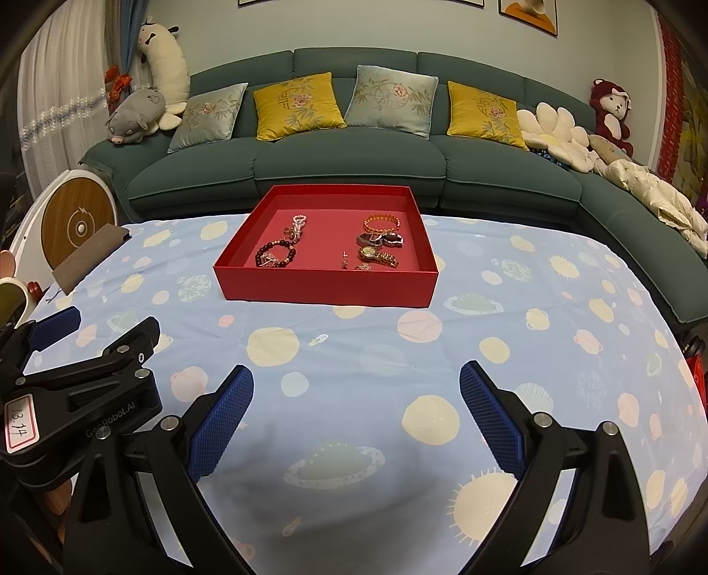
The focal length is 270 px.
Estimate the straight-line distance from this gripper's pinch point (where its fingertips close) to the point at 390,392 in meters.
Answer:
0.107

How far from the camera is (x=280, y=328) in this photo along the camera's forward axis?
270mm

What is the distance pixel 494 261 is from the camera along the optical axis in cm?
36.0

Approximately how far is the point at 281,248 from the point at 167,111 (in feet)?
5.023

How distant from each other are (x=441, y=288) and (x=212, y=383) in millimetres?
272

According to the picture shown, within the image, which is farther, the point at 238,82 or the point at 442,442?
the point at 238,82

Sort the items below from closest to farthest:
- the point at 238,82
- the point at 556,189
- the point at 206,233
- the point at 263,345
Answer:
the point at 263,345 < the point at 206,233 < the point at 556,189 < the point at 238,82

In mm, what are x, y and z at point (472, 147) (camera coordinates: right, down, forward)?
(488, -577, 941)

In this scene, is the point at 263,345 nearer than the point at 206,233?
Yes

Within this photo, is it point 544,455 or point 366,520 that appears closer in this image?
point 544,455

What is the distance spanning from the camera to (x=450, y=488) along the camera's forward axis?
15.1cm

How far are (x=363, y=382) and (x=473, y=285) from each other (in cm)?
19.2

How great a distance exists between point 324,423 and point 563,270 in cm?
42.0

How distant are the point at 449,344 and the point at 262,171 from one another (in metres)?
0.903

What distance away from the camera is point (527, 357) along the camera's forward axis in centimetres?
23.6

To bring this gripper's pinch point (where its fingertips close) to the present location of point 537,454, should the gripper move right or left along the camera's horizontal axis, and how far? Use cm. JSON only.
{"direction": "right", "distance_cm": 4.8}

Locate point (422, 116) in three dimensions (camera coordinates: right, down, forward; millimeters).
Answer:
(321, -800, 1067)

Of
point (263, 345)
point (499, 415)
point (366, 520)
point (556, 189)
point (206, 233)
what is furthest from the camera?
point (556, 189)

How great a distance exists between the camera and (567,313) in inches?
10.92

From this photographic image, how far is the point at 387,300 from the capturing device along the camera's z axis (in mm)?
287

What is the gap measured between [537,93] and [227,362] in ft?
6.614

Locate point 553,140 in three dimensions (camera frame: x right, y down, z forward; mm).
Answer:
(1059, -778, 1002)

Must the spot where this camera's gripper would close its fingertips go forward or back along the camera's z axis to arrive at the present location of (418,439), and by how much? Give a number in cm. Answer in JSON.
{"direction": "forward", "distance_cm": 5.6}

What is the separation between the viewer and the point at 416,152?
2.901ft

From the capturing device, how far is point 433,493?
0.149 metres

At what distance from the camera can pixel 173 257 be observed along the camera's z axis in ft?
1.213

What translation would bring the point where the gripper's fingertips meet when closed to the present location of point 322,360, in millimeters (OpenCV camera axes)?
(-30, 31, 114)
